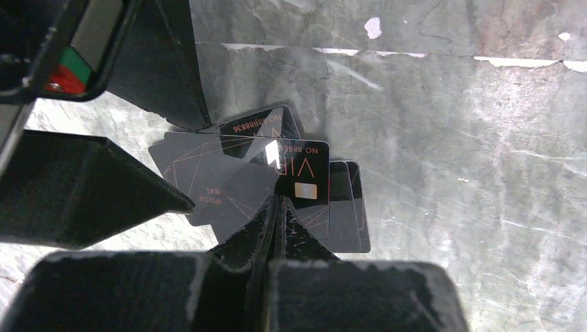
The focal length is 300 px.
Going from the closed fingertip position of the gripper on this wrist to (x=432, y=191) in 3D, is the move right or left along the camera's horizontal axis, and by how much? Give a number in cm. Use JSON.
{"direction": "right", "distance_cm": 6.9}

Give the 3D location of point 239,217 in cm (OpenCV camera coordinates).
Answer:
(-3.0, 2.8, 16.8)

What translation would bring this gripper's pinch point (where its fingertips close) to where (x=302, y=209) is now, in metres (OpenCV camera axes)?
(0.011, 0.004, 0.002)

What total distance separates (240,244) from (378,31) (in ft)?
0.294

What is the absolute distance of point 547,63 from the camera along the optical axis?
0.101 m

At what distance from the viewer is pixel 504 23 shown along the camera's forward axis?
9.9 cm

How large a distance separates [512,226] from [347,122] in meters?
0.087

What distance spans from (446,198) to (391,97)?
0.053 metres

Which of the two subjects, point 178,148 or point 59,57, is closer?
point 59,57

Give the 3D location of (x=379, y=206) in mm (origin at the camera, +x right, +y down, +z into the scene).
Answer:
(42, 19, 144)

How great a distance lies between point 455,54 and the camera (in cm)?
10.7

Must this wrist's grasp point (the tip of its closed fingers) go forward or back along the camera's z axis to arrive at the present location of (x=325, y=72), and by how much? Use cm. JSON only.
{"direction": "back", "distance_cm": 2.7}

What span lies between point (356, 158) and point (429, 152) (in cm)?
3.0

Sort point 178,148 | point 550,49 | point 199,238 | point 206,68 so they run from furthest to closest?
point 199,238
point 178,148
point 206,68
point 550,49

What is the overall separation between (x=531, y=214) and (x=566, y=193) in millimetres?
14

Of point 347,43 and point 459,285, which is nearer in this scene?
point 347,43

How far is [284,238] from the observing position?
0.090 metres

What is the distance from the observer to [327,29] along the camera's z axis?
0.375 ft

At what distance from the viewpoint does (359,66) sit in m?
0.117

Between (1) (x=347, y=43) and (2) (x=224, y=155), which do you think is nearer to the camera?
(1) (x=347, y=43)

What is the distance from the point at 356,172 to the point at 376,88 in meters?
0.039

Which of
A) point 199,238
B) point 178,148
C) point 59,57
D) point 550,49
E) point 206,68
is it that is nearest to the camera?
point 59,57

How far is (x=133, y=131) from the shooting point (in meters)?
0.163

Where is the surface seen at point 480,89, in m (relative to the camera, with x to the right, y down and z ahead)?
(0.070, -0.029, 0.110)

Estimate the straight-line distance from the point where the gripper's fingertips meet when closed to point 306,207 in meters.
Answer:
0.013

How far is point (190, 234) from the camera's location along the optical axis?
190 millimetres

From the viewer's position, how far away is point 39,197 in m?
0.055
